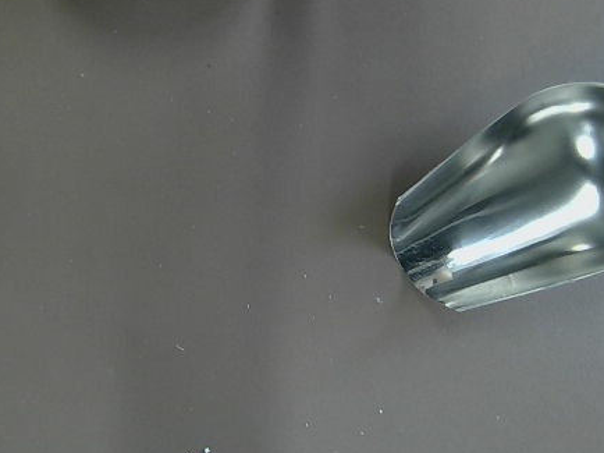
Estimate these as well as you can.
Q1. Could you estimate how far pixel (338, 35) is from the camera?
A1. 38.1 cm.

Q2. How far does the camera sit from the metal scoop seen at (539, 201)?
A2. 34.9 cm.

